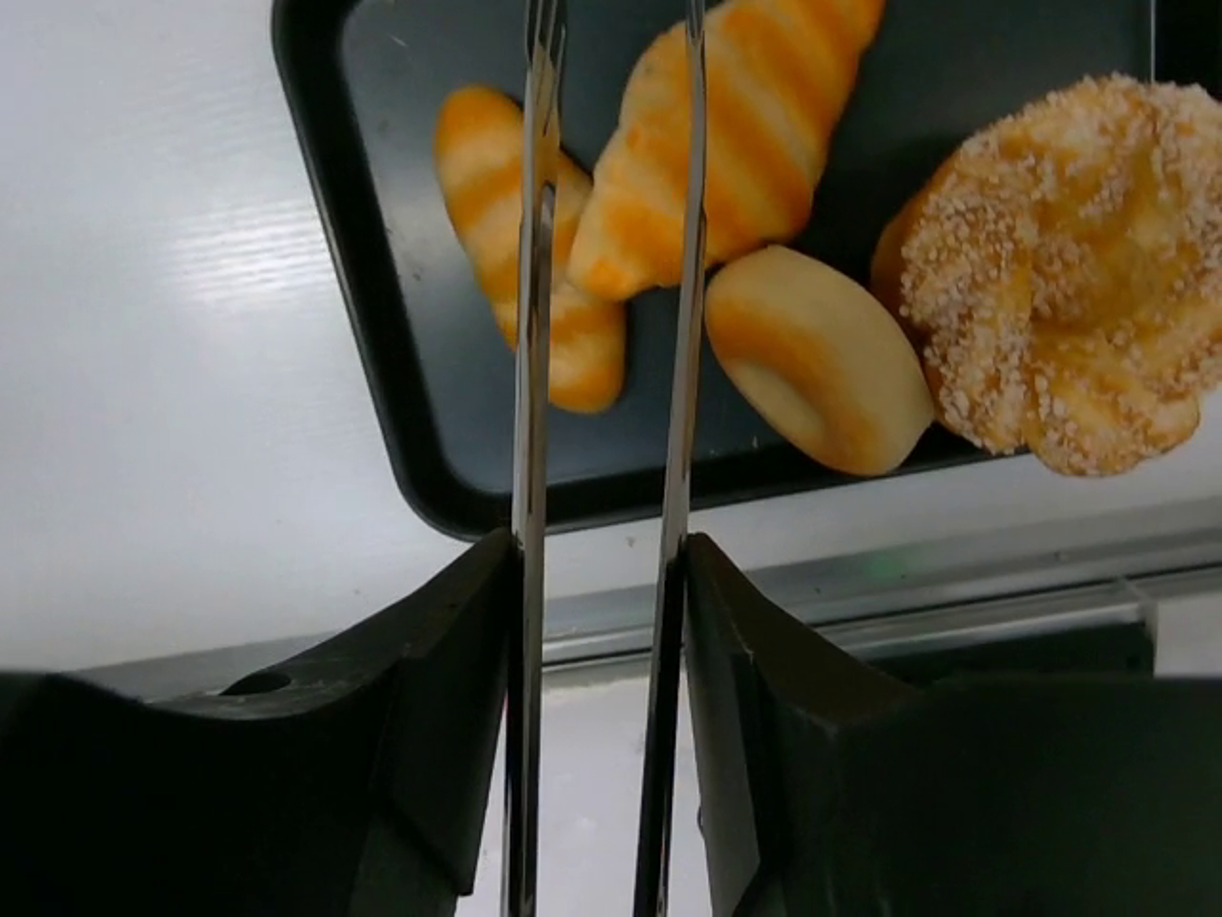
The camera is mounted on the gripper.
Prompt: I want a half-size crop that includes the pale round bun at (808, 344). Which half do I discard, right or left?
Response: left

Prompt: Would panning the wrist camera slightly left bring the pale round bun nearer the image centre?
Response: no

